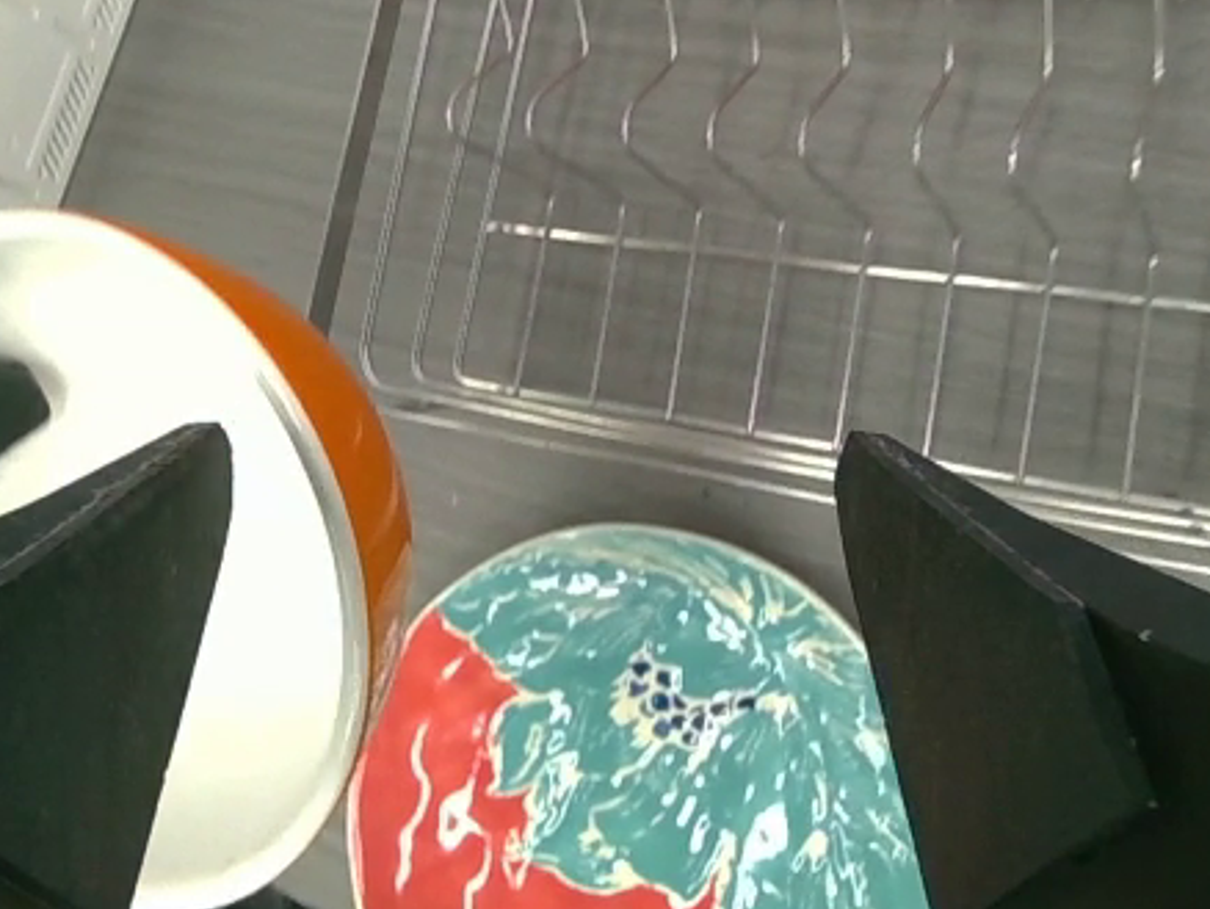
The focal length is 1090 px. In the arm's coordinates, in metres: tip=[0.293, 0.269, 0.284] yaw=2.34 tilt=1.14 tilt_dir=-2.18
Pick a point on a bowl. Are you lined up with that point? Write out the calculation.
Bowl: pixel (319, 460)
Spot straight below the gripper: (818, 527)
Offset right in the picture: about -0.028 m
Offset up in the picture: about -0.001 m
Picture right, in the arm's axes = (cos(yaw), sin(yaw)) = (cos(2.34), sin(2.34)) = (-0.696, 0.718)
Picture up, in the arm's axes = (-sin(yaw), cos(yaw)) = (-0.718, -0.696)
Move = offset right * picture right + offset up * picture up = -0.028 * (-0.696, 0.718) + (-0.001) * (-0.718, -0.696) = (0.020, -0.019) m
New position = tip + move = (0.293, 0.269) + (0.020, -0.019) = (0.313, 0.250) m
Length of the move = sqrt(0.020^2 + (-0.019)^2) = 0.028 m
Lined up (within 0.02 m)? 0.028 >= 0.02, so no
